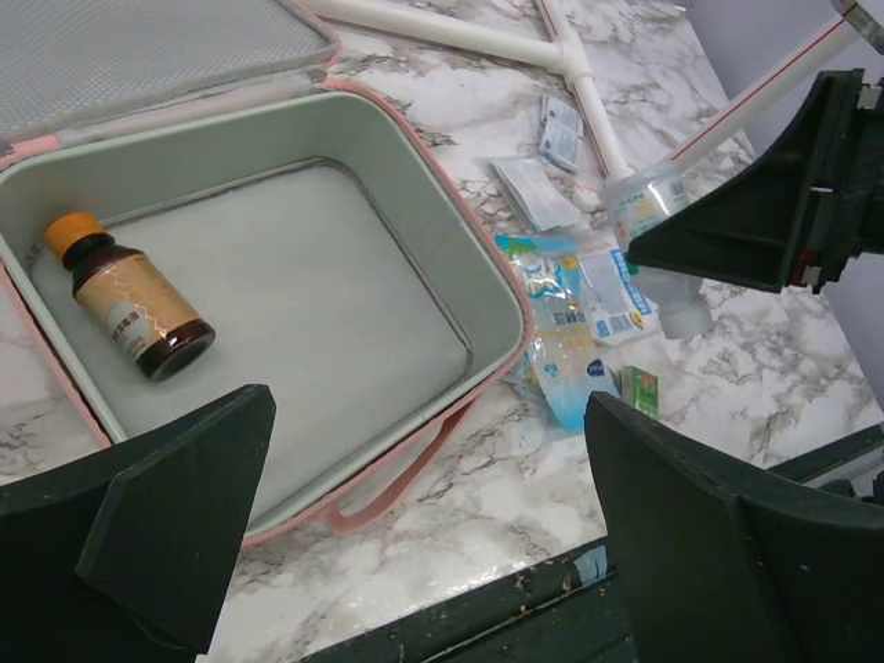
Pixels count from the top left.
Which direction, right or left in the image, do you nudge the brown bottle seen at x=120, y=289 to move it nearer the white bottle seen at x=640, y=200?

Right

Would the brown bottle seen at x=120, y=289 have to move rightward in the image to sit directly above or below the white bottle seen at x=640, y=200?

Yes

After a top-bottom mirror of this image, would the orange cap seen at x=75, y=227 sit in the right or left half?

Left

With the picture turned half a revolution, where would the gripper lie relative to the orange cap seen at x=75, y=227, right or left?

Left

